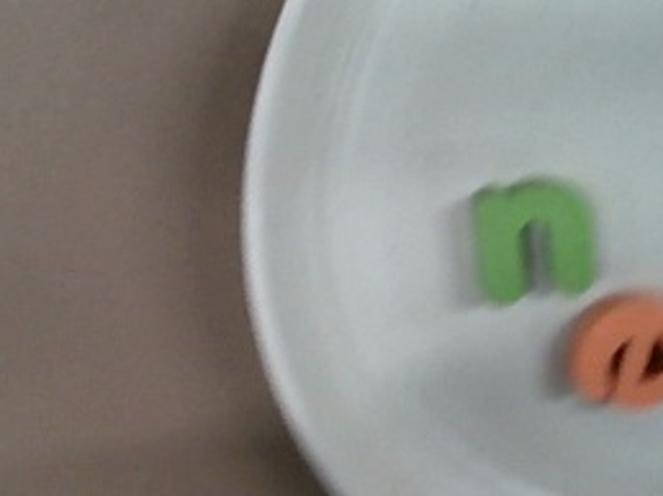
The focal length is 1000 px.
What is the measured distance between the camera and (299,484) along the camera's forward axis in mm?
223

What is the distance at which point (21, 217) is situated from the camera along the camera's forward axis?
20.4cm

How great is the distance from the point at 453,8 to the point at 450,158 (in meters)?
0.029

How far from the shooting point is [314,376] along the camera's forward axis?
7.71 inches

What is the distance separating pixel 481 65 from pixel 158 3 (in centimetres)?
6.4

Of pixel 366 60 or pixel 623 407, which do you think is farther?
pixel 623 407

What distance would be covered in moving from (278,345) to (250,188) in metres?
0.031

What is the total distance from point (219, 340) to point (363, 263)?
36 mm

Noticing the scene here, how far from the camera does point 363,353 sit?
20.5 cm

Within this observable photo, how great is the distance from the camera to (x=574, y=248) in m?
0.203

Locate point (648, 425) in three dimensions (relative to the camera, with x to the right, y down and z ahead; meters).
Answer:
(0.071, 0.040, 0.221)

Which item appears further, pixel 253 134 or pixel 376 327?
pixel 376 327

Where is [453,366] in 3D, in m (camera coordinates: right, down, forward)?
(0.026, 0.026, 0.212)

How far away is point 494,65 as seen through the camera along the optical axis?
0.648ft

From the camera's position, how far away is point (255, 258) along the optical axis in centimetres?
18.2

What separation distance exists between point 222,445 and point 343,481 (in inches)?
1.37

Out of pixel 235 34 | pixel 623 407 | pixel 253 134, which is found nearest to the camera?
pixel 253 134

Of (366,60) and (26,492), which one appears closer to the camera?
(366,60)

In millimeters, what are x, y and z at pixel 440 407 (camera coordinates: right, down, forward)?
(24, 35, 213)

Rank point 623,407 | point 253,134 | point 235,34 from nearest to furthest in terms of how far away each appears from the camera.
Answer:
point 253,134, point 235,34, point 623,407

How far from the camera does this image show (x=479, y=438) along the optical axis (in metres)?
0.216

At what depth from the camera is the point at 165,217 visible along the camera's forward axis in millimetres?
206
